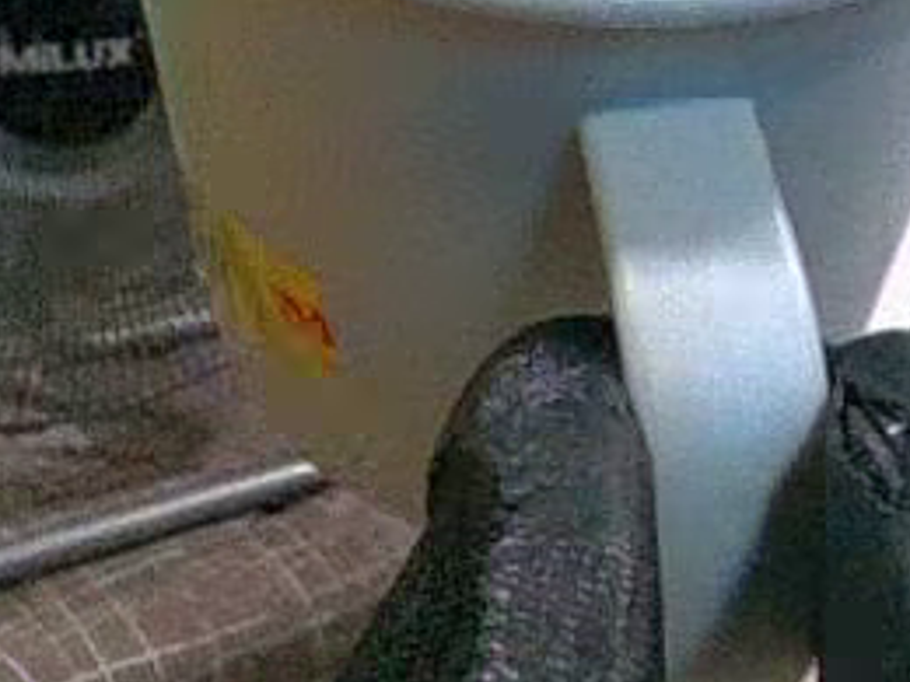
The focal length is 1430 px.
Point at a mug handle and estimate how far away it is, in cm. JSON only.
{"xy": [722, 354], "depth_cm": 8.4}
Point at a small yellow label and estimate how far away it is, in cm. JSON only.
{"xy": [271, 292], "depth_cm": 12.5}
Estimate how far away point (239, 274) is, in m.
0.128
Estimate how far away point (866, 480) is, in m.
0.077
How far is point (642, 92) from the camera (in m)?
0.092
